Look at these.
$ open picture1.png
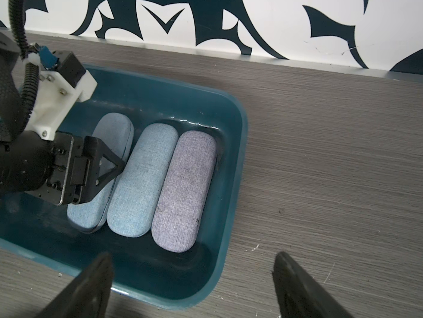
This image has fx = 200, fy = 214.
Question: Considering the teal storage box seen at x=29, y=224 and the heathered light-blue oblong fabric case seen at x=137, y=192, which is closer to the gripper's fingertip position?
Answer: The heathered light-blue oblong fabric case.

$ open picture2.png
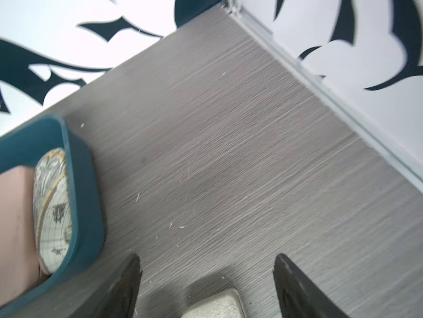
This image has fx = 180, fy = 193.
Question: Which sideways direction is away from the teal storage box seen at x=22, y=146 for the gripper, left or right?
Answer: Right.

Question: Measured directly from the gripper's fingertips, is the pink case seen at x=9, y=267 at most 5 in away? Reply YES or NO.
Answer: NO.

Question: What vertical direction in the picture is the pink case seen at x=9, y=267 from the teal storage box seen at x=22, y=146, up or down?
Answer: Down.

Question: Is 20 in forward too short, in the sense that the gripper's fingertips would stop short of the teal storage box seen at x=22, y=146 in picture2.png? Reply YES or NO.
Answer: NO.

